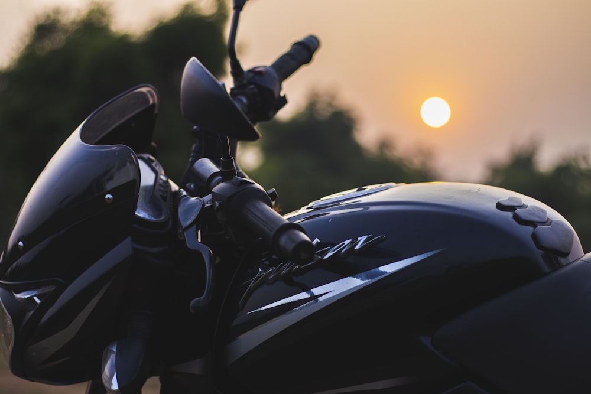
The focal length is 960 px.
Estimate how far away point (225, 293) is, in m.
1.266
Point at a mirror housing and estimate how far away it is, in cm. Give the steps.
Location: (212, 104)
Opposite edges: (182, 72), (247, 140)
Size in pixels = sqrt((247 - 182)^2 + (140 - 72)^2) = 94 px
Real size: about 10.7 cm
Distance = focal length * real size / size in pixels = 960 * 10.7 / 94 = 109.3 cm
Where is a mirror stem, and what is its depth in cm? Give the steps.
Location: (232, 48)
Opposite edges: (234, 2), (236, 85)
Size in pixels = sqrt((236 - 234)^2 + (85 - 2)^2) = 83 px
Real size: about 12.2 cm
Distance = focal length * real size / size in pixels = 960 * 12.2 / 83 = 141.1 cm
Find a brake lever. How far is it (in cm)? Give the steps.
Location: (194, 243)
Opposite edges: (183, 190), (205, 306)
Size in pixels = sqrt((205 - 183)^2 + (306 - 190)^2) = 118 px
Real size: about 14.7 cm
Distance = focal length * real size / size in pixels = 960 * 14.7 / 118 = 119.6 cm
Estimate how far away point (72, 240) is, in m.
1.211
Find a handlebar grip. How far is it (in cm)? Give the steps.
Location: (276, 230)
Opposite edges: (239, 203), (312, 257)
Size in pixels = sqrt((312 - 239)^2 + (257 - 203)^2) = 91 px
Real size: about 10.2 cm
Distance = focal length * real size / size in pixels = 960 * 10.2 / 91 = 107.6 cm
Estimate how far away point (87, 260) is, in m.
1.216
